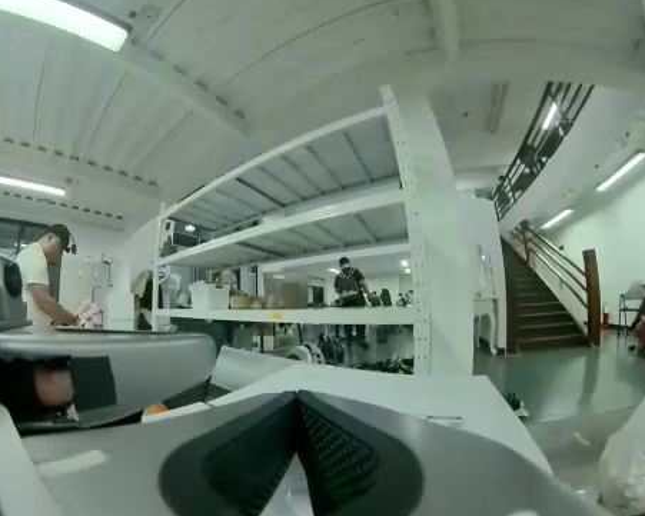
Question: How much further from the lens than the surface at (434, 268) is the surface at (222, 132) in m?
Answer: About 1.0 m.

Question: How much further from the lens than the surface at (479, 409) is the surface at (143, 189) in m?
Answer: About 2.4 m.

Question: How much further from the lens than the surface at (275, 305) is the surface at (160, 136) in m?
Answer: About 0.6 m.

